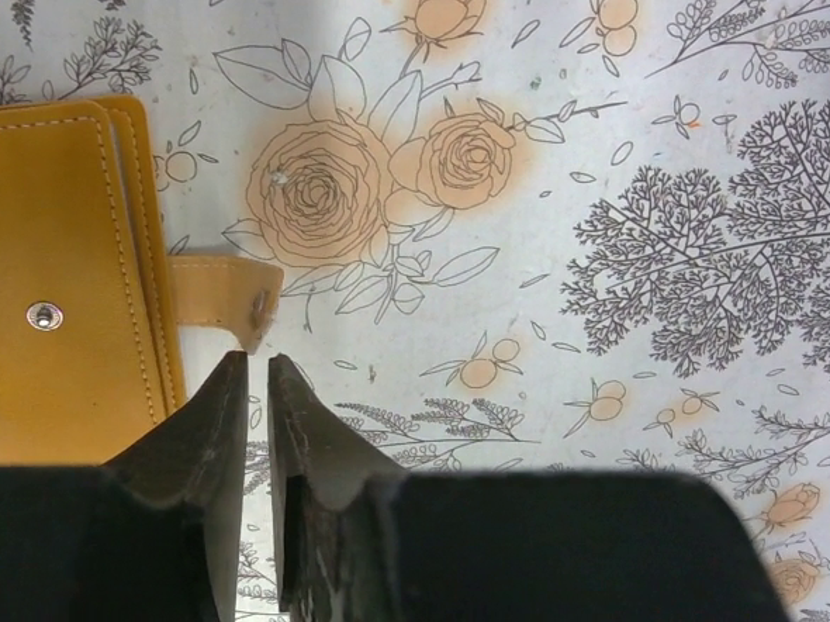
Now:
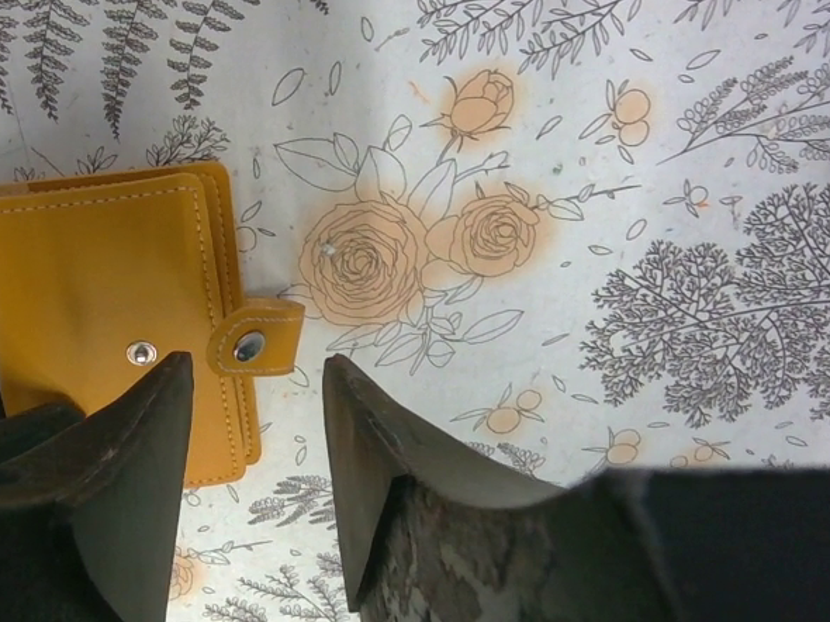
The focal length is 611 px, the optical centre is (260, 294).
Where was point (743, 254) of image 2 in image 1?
[736, 181]
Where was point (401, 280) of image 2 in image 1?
[363, 214]
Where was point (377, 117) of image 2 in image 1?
[331, 20]
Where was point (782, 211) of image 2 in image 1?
[779, 132]
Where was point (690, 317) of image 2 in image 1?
[679, 253]
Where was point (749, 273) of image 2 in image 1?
[742, 203]
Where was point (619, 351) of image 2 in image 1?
[603, 292]
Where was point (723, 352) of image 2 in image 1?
[714, 292]
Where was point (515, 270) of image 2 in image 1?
[490, 202]
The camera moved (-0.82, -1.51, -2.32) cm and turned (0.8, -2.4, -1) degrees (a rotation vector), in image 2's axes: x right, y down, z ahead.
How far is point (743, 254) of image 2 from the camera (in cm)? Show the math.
Same point in image 1: (736, 181)
Lens distortion: small
Without the rotation = (736, 181) rotated by (-0.8, 2.4, 1) degrees = (779, 195)
Shift in y = 195 - 254 = -59 px
Pixels from centre = 195 - 294 = -99 px
Depth = (focal length * move down - pixels from centre * move ahead) / shift = (611 * (-1.51) - (-99) * (-2.32)) / (-59) = (-922.61 - 229.68) / (-59) = -1152.29 / (-59) = 19.5 cm
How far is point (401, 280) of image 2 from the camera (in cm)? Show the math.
Same point in image 1: (363, 214)
Lens distortion: small
Without the rotation = (363, 214) rotated by (-0.8, 2.4, 1) degrees = (391, 224)
Shift in y = 224 - 280 = -56 px
Pixels from centre = 224 - 294 = -70 px
Depth = (focal length * move down - pixels from centre * move ahead) / shift = (611 * (-1.51) - (-70) * (-2.32)) / (-56) = (-922.61 - 162.4) / (-56) = -1085.01 / (-56) = 19.4 cm
